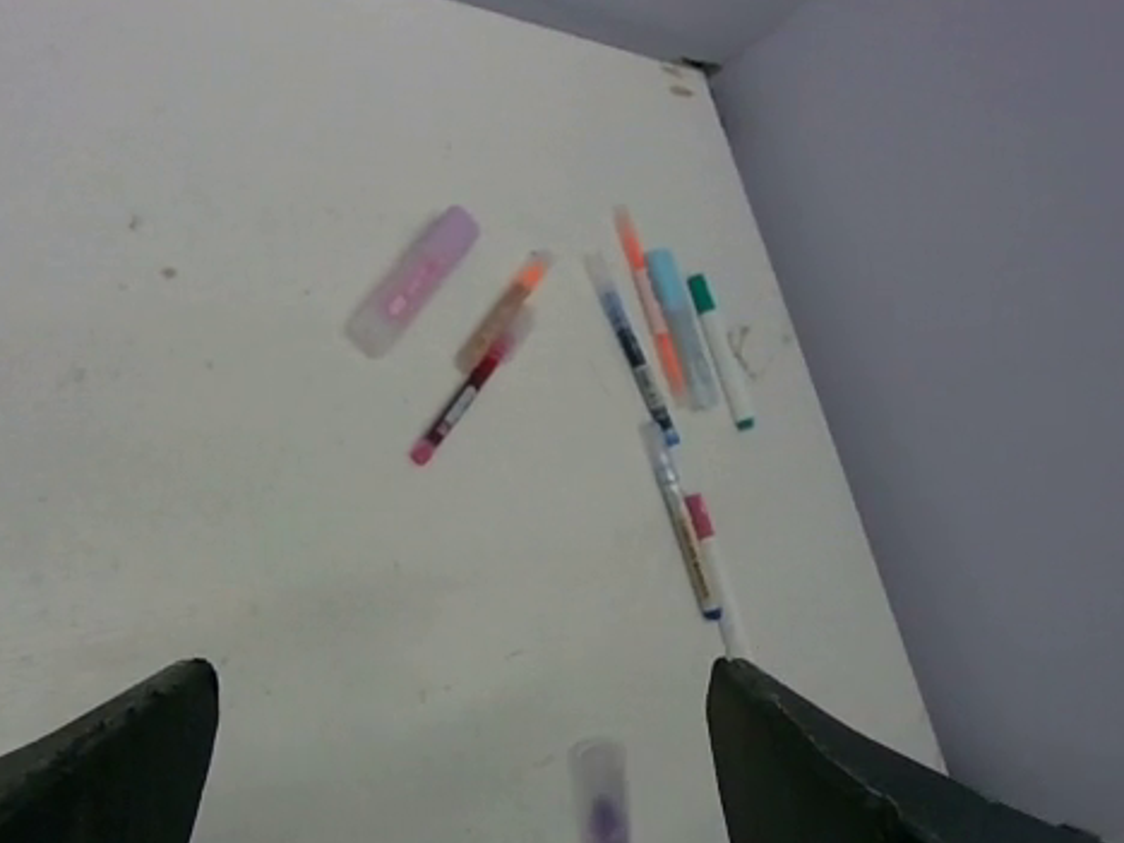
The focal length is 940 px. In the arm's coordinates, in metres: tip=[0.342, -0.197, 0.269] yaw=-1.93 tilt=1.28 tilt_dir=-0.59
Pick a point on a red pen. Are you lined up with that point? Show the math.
Red pen: pixel (505, 344)
Going straight down, the gripper lands at: (62, 787)
Offset right in the picture: about 0.205 m
Offset up in the picture: about 0.265 m
Picture right, in the arm's axes = (cos(yaw), sin(yaw)) = (cos(-1.93), sin(-1.93)) = (-0.352, -0.936)
Picture up, in the arm's axes = (-sin(yaw), cos(yaw)) = (0.936, -0.352)
Move = offset right * picture right + offset up * picture up = 0.205 * (-0.352, -0.936) + 0.265 * (0.936, -0.352) = (0.176, -0.285) m
New position = tip + move = (0.342, -0.197) + (0.176, -0.285) = (0.518, -0.482) m
Length of the move = sqrt(0.176^2 + (-0.285)^2) = 0.335 m
Lined up (within 0.02 m)? 0.335 >= 0.02, so no
